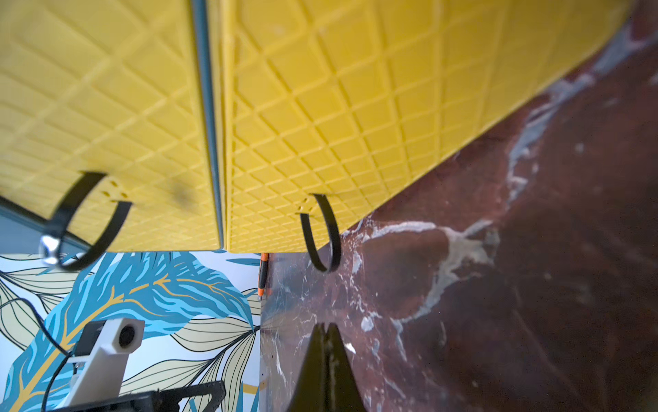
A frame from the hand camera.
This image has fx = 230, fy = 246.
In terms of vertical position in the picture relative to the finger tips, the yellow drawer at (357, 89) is further up.
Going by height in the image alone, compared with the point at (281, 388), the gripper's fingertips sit higher.
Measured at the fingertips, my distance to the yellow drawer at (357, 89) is 8.7 centimeters.
